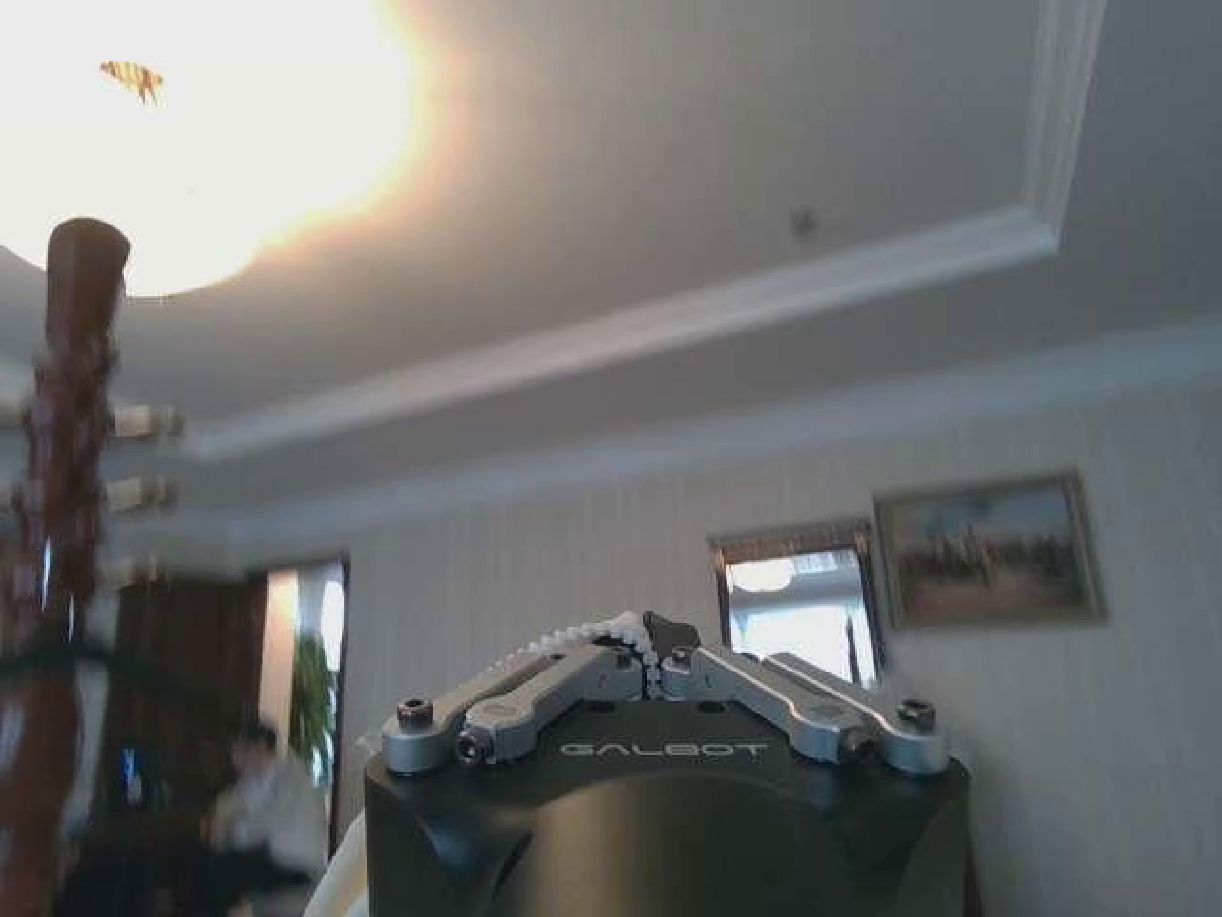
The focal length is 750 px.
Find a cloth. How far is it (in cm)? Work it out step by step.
Location: (273, 810)
Edges: (214, 816), (325, 816)
Size in the image = 325 − 214 = 111 px
True size ≈ 48.6 cm
Distance = focal length × true size ÷ size in the image = 750 × 48.6 ÷ 111 = 328.4 cm
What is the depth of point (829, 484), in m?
3.476
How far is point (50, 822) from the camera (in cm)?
73.7
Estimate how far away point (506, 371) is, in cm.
315.9
